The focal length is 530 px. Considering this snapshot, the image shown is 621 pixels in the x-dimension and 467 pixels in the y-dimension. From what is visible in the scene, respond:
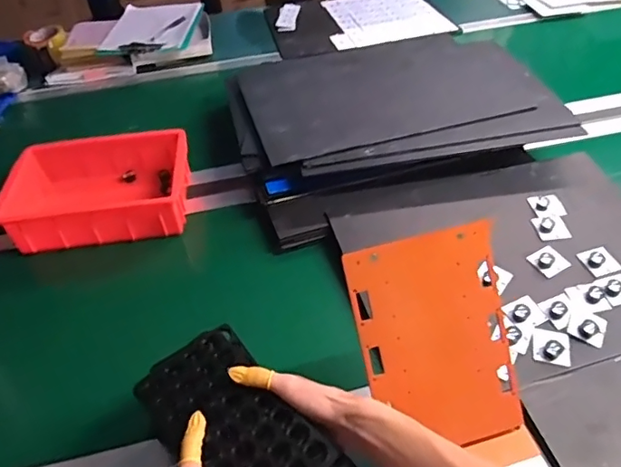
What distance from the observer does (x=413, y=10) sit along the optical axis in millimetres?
1440

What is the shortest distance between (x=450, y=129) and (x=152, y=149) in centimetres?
54.5

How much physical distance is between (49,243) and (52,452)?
0.574 metres

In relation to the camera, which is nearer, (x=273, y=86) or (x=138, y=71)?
(x=273, y=86)

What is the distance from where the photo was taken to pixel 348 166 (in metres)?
0.865

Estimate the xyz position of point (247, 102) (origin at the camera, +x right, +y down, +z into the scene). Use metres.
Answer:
(-0.118, -0.246, 0.991)

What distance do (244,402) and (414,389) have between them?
17.9cm

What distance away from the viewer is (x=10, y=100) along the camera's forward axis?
1.215m

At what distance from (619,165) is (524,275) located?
0.757 m

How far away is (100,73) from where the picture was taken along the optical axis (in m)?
1.258

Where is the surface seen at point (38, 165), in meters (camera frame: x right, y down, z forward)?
(-0.491, -0.124, 0.965)

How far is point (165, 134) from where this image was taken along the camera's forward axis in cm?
97.7

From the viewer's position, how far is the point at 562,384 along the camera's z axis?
63.8 cm

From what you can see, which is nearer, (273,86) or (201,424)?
(201,424)

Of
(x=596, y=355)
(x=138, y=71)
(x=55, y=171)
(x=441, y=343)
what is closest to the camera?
(x=441, y=343)

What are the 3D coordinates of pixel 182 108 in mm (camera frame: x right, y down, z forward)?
(-334, -328, 1384)

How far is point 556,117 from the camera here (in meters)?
0.887

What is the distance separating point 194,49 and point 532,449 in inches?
43.44

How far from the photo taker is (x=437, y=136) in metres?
0.929

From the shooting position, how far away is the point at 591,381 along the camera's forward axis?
2.096 ft

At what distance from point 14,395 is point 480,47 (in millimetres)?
1197

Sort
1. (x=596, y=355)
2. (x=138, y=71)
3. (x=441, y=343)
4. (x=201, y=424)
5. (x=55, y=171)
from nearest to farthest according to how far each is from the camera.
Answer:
(x=201, y=424) → (x=441, y=343) → (x=596, y=355) → (x=55, y=171) → (x=138, y=71)

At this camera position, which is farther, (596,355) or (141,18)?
(141,18)
